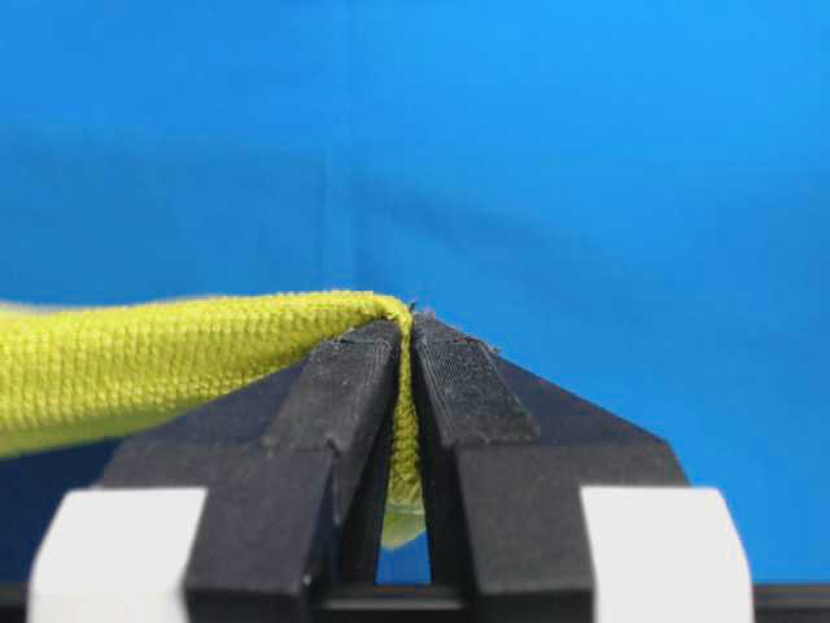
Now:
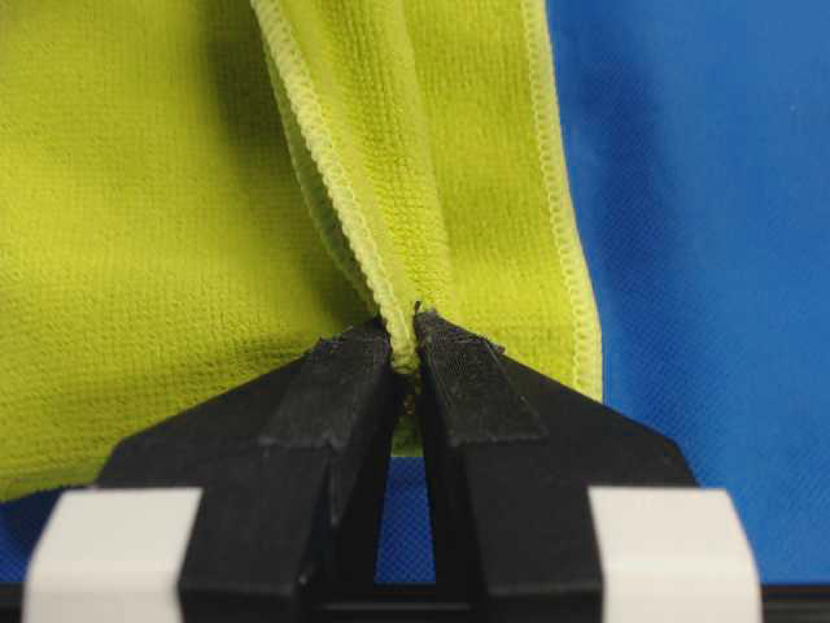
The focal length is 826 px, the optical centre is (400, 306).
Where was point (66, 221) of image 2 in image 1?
out of view
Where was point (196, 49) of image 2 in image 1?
out of view
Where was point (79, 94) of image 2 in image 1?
out of view
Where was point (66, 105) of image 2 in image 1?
out of view
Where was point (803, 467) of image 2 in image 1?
out of view
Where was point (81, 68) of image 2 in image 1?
out of view
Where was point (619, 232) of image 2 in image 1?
out of view
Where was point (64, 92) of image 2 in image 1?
out of view
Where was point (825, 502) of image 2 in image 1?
out of view
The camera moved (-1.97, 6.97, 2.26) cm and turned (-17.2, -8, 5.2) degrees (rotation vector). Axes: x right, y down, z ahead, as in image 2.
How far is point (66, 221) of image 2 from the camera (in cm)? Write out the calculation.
In image 1: out of view, so can't triangulate
Estimated depth ≈ 18.0 cm
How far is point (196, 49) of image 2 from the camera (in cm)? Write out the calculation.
In image 1: out of view, so can't triangulate
Estimated depth ≈ 18.7 cm
